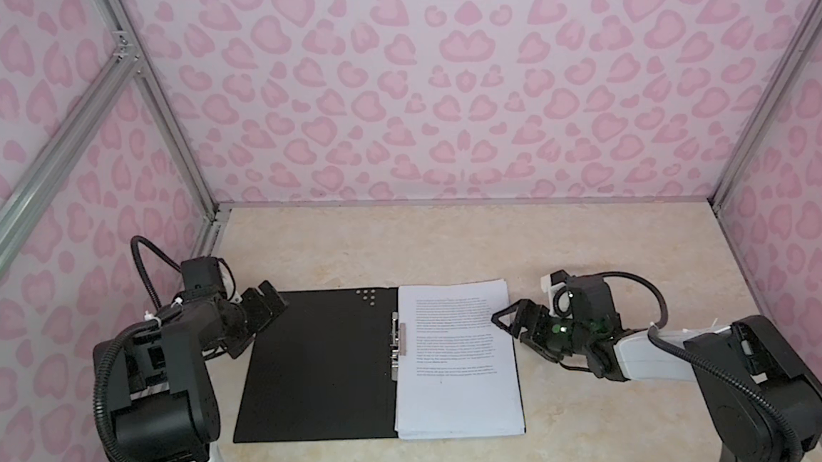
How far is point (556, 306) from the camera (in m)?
0.878
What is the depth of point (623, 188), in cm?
125.0
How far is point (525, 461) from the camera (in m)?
0.865
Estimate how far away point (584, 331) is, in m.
0.834
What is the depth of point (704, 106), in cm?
107.8
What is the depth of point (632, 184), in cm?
123.4
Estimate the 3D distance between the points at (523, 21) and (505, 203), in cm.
41.0
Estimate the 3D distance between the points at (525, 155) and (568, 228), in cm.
19.0
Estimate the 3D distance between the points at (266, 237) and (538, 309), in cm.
64.0
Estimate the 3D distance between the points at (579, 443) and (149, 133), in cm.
97.9
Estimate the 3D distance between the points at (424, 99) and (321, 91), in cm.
20.4
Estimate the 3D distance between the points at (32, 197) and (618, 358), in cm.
81.1
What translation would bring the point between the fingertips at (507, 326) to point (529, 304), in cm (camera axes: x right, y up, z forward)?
2.6, 4.9, -8.3
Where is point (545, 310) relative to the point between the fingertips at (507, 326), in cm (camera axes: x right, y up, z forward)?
5.3, 4.0, -8.4
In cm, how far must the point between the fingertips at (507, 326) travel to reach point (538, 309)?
11.0
